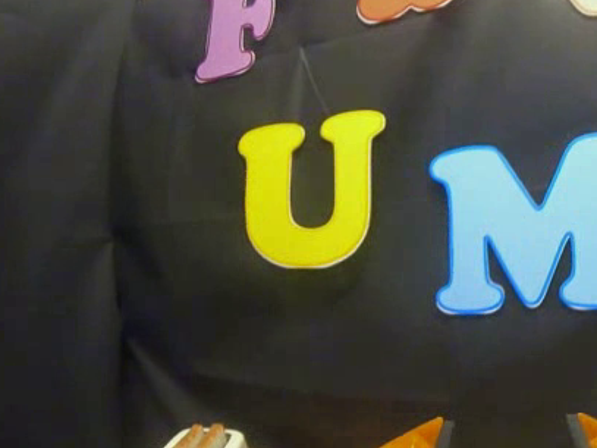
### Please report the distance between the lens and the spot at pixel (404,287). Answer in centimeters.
About 68.3 cm.

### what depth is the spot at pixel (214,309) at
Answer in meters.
About 0.866 m.

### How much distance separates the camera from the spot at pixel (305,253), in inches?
About 29.8 in.

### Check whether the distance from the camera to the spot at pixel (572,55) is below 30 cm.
No.

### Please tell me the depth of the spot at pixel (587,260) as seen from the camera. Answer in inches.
About 21.4 in.

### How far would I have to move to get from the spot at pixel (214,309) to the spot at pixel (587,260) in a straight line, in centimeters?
About 64.5 cm.

